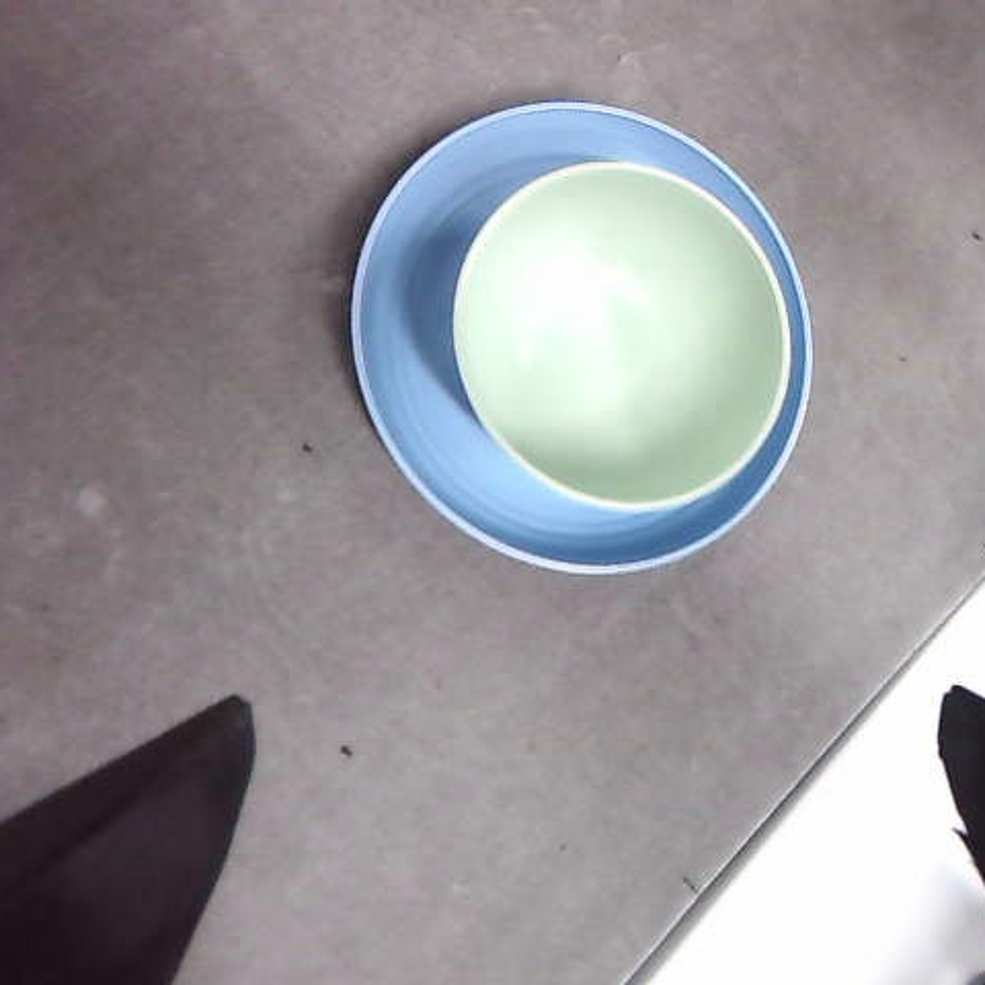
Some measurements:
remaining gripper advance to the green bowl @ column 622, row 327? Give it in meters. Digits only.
0.311
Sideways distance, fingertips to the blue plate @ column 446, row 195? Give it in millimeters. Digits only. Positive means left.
66
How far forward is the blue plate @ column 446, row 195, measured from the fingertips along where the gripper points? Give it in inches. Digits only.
12.1
